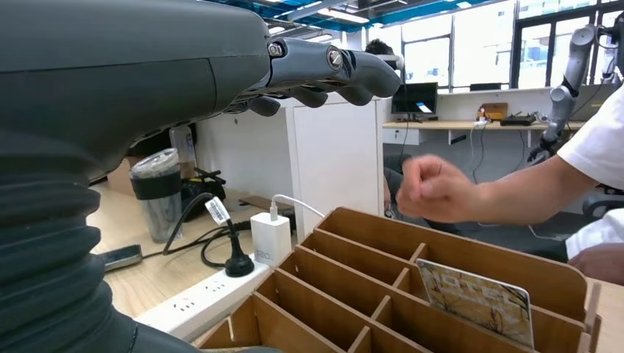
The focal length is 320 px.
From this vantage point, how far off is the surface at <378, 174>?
It's 20.6 in away.
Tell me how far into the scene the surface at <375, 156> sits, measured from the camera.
The depth is 20.2 in.
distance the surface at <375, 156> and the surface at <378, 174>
Roughly 1.3 in.
